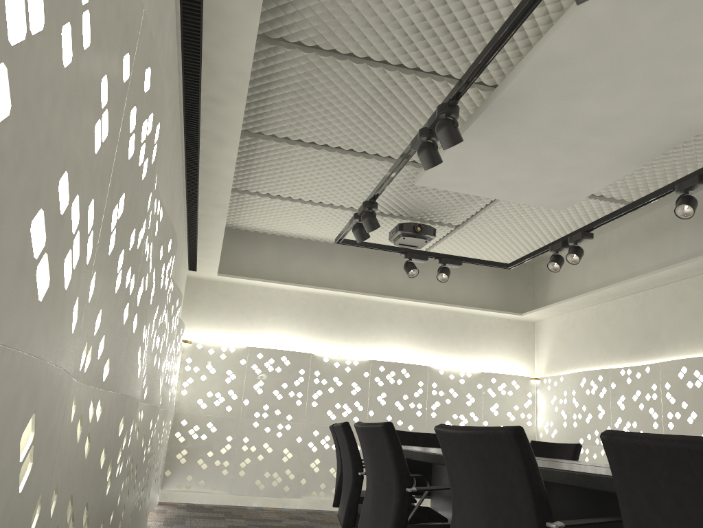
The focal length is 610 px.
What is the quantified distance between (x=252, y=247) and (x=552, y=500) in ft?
14.4

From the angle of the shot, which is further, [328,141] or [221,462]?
[221,462]

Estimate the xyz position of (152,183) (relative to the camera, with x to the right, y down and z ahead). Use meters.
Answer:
(-0.49, -0.20, 1.50)

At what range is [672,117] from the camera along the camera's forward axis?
2687mm

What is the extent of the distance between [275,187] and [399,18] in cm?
221

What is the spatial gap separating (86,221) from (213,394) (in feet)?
16.1

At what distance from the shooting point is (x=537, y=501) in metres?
1.42

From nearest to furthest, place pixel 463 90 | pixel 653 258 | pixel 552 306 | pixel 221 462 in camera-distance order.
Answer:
pixel 463 90 → pixel 653 258 → pixel 221 462 → pixel 552 306

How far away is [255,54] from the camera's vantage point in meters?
3.06

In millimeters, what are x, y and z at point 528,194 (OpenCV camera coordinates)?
(1054, -411, 3631)

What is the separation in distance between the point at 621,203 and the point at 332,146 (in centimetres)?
223

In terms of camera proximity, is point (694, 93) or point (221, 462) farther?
point (221, 462)

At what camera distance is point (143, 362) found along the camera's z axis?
1.88 meters

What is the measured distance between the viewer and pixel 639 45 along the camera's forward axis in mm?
2229

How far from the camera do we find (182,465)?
5.31 meters

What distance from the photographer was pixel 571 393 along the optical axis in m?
5.69

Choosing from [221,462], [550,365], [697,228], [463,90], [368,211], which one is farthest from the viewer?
[550,365]

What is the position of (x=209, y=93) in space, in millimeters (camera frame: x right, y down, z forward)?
(-595, -709, 2542)

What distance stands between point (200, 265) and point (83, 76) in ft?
15.5

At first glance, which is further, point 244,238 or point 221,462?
point 244,238

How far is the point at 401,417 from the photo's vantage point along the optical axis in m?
5.90

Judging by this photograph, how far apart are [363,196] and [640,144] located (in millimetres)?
2252

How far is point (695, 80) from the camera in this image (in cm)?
241
